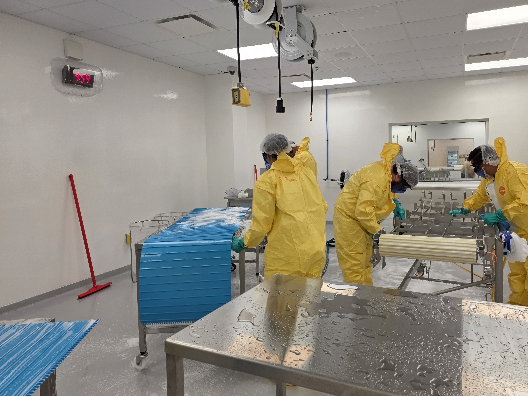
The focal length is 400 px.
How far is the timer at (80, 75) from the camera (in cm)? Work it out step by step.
Opposite edges: (62, 73), (94, 79)
Actual size ≈ 36.2 cm
Size in pixels = √((94 − 62)² + (79 − 73)²) = 33 px
Distance from the camera = focal length × actual size / size in pixels = 400 × 36.2 / 33 = 438.8 cm
